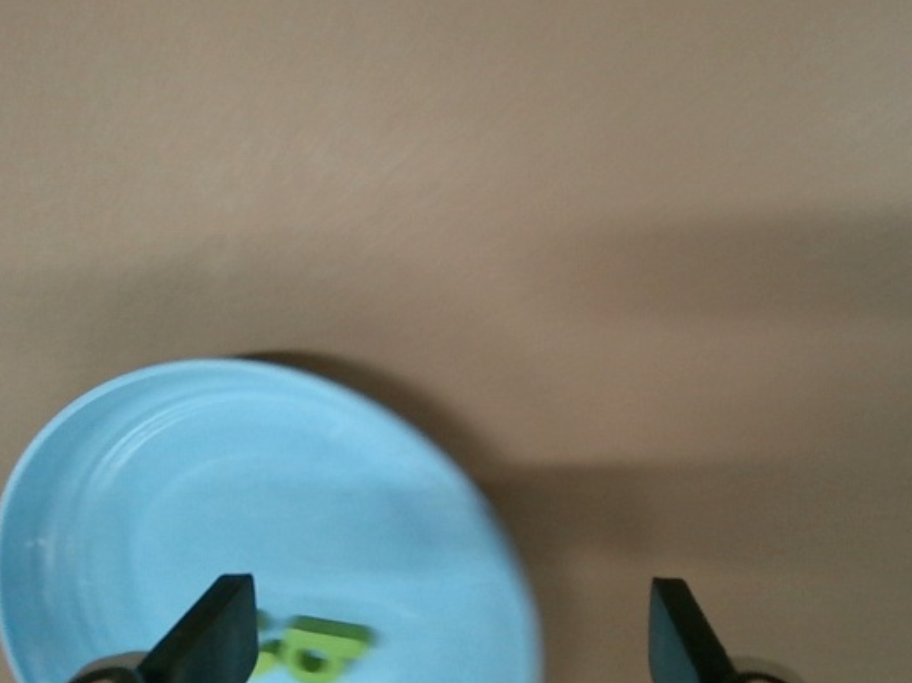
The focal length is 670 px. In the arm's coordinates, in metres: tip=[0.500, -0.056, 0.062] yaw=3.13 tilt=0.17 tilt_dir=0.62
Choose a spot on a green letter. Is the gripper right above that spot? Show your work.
Green letter: pixel (321, 650)
Spot straight below the gripper: (483, 528)
Gap right in the image ≈ -0.065 m
Gap up in the image ≈ -0.059 m
Image right, in the arm's axes = (cos(yaw), sin(yaw)) = (cos(3.13), sin(3.13)) = (-1.000, 0.012)
Image up, in the arm's axes = (-sin(yaw), cos(yaw)) = (-0.012, -1.000)
Move = gap right × image right + gap up × image up = -0.065 × (-1.000, 0.012) + (-0.059) × (-0.012, -1.000) = (0.066, 0.058) m
New position = tip + move = (0.500, -0.056) + (0.066, 0.058) = (0.566, 0.002) m
Distance to move = √(0.066² + 0.058²) = 0.088 m
Lined up (within 0.02 m)? 0.088 ≥ 0.02, so no
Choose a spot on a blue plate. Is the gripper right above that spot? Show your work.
Blue plate: pixel (143, 510)
Spot straight below the gripper: (483, 528)
Gap right in the image ≈ -0.134 m
Gap up in the image ≈ -0.009 m (as if seen from straight overhead; perspective puts the point's pixel above the landing spot)
Image right, in the arm's axes = (cos(yaw), sin(yaw)) = (cos(3.13), sin(3.13)) = (-1.000, 0.012)
Image up, in the arm's axes = (-sin(yaw), cos(yaw)) = (-0.012, -1.000)
Move = gap right × image right + gap up × image up = -0.134 × (-1.000, 0.012) + (-0.009) × (-0.012, -1.000) = (0.134, 0.007) m
New position = tip + move = (0.500, -0.056) + (0.134, 0.007) = (0.634, -0.049) m
Distance to move = √(0.134² + 0.007²) = 0.134 m
Lined up (within 0.02 m)? 0.134 ≥ 0.02, so no
